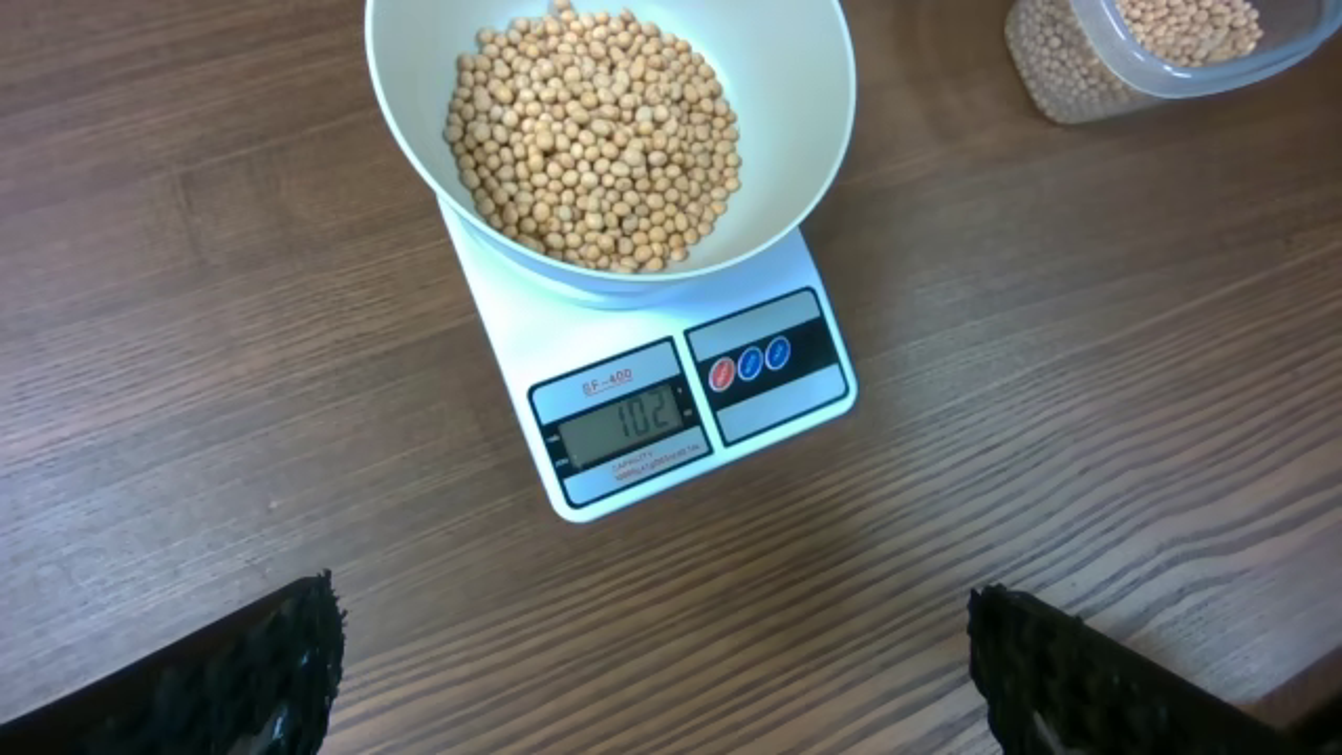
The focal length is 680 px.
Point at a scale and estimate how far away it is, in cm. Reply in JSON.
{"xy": [663, 386], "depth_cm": 30.0}
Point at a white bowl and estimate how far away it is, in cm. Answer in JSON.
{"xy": [776, 45], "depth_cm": 27.7}
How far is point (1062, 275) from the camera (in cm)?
37.6
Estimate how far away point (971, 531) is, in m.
0.339
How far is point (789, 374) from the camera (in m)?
0.314
